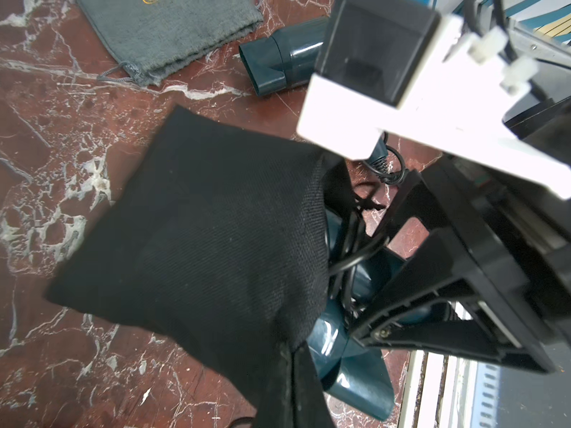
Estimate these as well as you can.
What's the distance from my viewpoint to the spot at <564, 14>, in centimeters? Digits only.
40.8
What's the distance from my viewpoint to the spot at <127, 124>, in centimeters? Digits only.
30.8
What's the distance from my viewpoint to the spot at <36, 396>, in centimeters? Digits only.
25.2
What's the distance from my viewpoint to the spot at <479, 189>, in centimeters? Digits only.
9.3
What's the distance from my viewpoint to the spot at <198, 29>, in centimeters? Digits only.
33.2
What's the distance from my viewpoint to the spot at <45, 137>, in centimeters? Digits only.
29.1
